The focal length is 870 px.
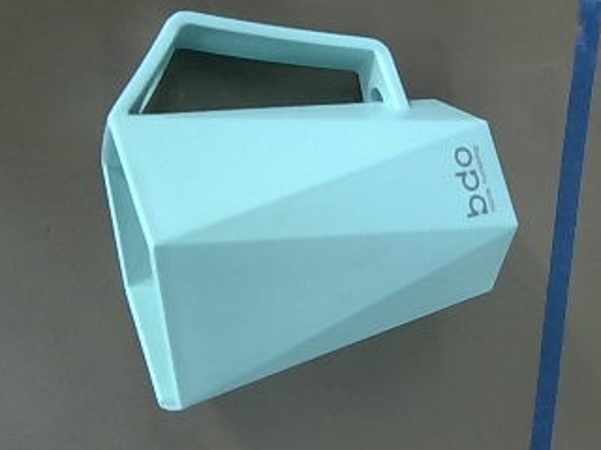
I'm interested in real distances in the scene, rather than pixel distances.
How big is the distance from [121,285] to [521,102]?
154mm

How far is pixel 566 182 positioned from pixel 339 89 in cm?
10.1

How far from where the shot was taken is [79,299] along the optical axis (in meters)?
0.288

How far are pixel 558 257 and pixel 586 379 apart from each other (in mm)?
58

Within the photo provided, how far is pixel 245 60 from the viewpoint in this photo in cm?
28.2

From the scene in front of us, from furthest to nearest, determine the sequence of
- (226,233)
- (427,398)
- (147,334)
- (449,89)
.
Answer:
1. (427,398)
2. (449,89)
3. (147,334)
4. (226,233)

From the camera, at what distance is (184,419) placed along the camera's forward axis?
0.309 metres

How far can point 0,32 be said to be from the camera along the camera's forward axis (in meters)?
0.261

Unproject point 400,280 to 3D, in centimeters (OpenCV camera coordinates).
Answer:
(2.8, 1.5, 24.1)

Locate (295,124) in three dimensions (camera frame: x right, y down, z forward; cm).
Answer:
(-0.1, -2.8, 24.2)

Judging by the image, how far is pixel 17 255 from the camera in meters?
0.280

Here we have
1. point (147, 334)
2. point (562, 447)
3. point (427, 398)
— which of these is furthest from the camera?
point (562, 447)

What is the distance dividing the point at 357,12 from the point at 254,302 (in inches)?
4.51

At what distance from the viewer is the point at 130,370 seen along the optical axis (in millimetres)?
299

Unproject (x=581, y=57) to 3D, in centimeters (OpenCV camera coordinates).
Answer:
(10.5, -6.3, 31.6)

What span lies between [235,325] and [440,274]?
0.204 feet

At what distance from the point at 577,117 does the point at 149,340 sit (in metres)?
0.176

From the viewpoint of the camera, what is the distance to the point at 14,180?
0.896 ft

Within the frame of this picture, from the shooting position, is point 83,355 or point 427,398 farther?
point 427,398

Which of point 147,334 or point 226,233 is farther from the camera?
point 147,334

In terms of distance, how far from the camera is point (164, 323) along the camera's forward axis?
0.219 metres

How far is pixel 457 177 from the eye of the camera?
0.248 m

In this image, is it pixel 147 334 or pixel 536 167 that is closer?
pixel 147 334
